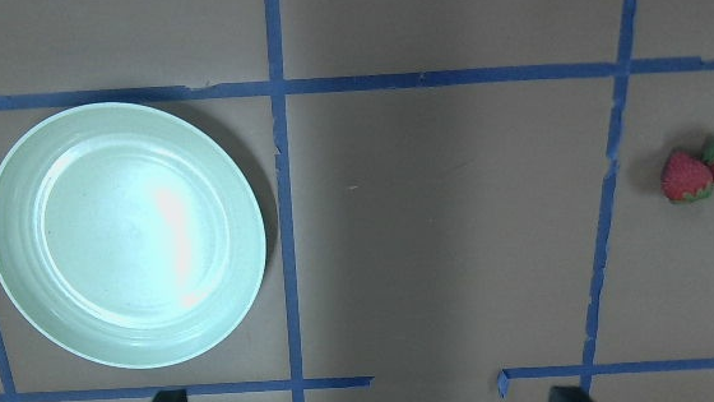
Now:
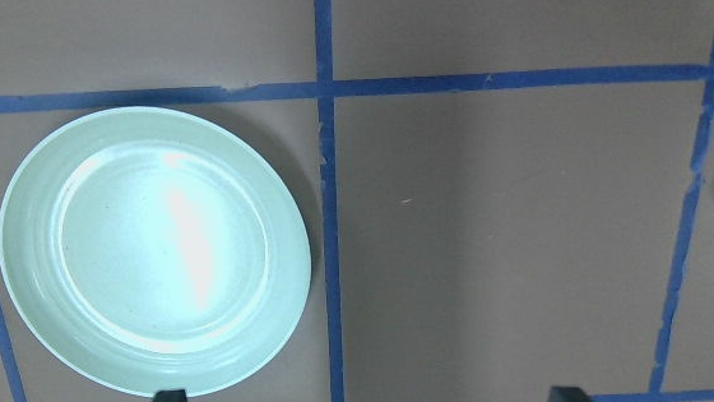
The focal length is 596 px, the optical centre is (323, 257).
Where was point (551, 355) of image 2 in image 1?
[491, 330]
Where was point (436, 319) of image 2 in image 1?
[384, 297]
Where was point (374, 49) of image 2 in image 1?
[318, 51]
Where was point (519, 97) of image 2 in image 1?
[449, 94]
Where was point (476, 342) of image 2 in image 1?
[421, 318]
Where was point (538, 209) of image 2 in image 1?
[471, 195]
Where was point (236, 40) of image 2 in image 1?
[197, 44]
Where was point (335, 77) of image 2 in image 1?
[286, 76]
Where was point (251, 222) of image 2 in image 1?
[214, 207]
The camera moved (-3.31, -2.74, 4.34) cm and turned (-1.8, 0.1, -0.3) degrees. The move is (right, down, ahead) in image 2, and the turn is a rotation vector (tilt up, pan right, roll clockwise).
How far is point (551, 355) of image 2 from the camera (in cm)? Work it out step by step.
Same point in image 1: (491, 330)
Lens distortion: small
Without the rotation = (491, 330) rotated by (1.8, -0.1, 0.3) degrees = (489, 312)
Shift in x = 489 - 551 = -62 px
Pixels from centre = 489 - 323 = 166 px
Depth = (focal length * move right - pixels from centre * move ahead) / shift = (596 * (-3.31) - 166 * 4.34) / (-62) = (-1972.76 - 720.44) / (-62) = -2693.2 / (-62) = 43.4 cm
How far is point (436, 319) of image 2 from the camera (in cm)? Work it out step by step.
Same point in image 1: (384, 297)
Lens distortion: small
Without the rotation = (384, 297) rotated by (1.8, -0.1, 0.3) degrees = (383, 279)
Shift in x = 383 - 436 = -53 px
Pixels from centre = 383 - 323 = 60 px
Depth = (focal length * move right - pixels from centre * move ahead) / shift = (596 * (-3.31) - 60 * 4.34) / (-53) = (-1972.76 - 260.4) / (-53) = -2233.16 / (-53) = 42.1 cm
